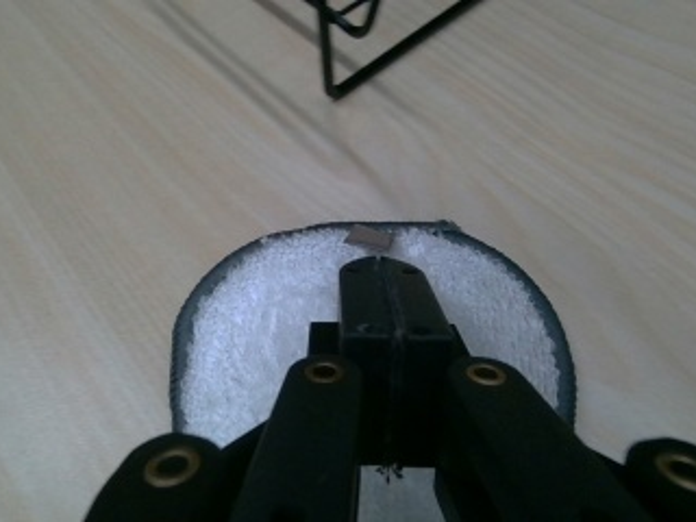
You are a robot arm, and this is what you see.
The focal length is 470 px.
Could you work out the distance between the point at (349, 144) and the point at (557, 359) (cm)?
9.4
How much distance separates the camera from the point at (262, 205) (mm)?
152
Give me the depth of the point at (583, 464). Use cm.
5.3
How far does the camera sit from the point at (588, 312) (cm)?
13.4
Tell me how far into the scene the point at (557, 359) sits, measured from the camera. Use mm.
113
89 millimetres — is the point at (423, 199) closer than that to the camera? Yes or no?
no
